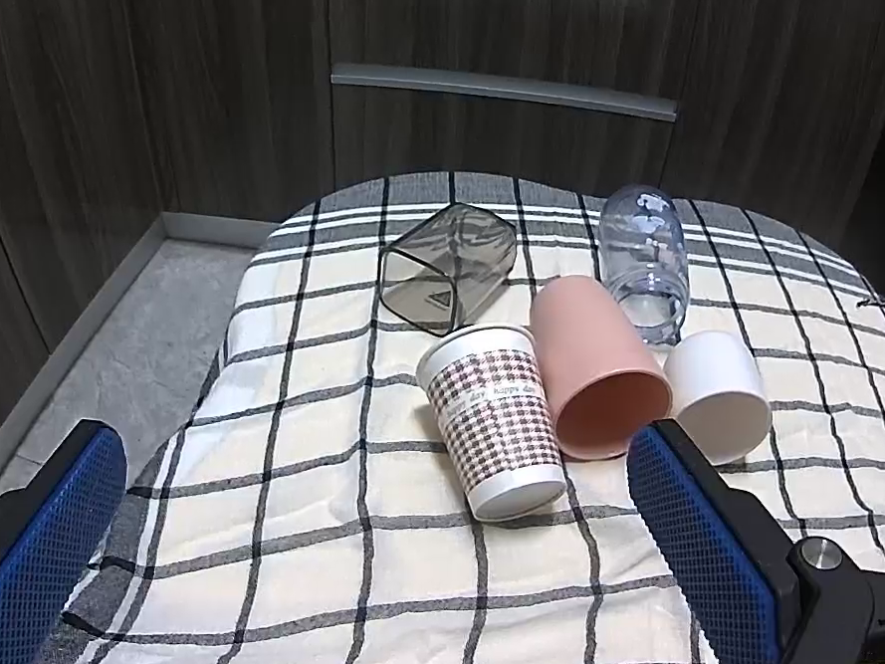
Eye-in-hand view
to get centred horizontally in the frame, the checked cloth seen at <297, 661> needs to go right.
In this photo, the way the checked cloth seen at <297, 661> must go, left or right, to reach the white paper cup seen at <480, 377> is right.
the on-screen vertical direction for getting the white paper cup seen at <480, 377> to the checked cloth seen at <297, 661> is down
In this photo, the way the salmon-pink cup seen at <590, 418> must go, left or right, to reach the checked cloth seen at <297, 661> is left.
The salmon-pink cup seen at <590, 418> is the target; the vertical direction the checked cloth seen at <297, 661> needs to travel in the image is up.
